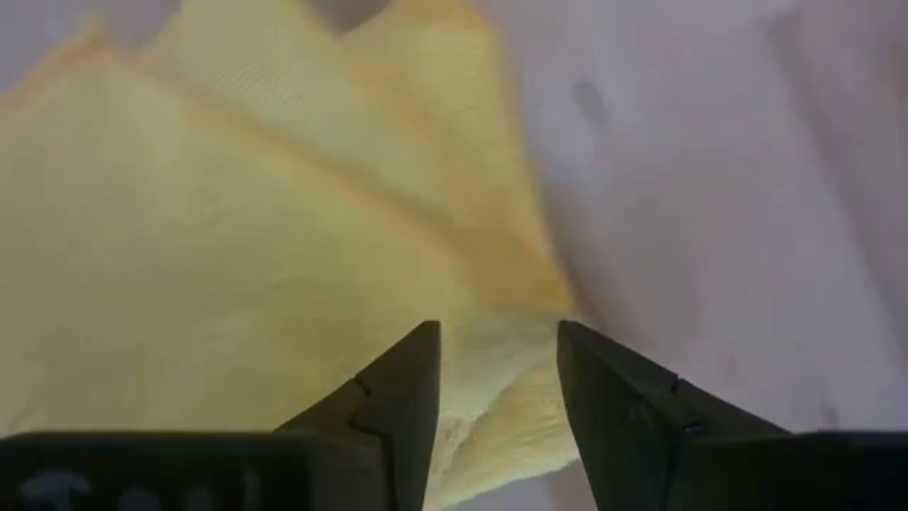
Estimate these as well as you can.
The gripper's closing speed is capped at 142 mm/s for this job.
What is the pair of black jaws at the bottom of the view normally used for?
They are used for gripping and picking things up.

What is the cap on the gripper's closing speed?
142 mm/s

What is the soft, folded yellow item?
A piece of cloth

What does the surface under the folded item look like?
It is a pale, pinkish-grey surface with some darker marks.

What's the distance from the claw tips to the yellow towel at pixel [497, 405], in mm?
33

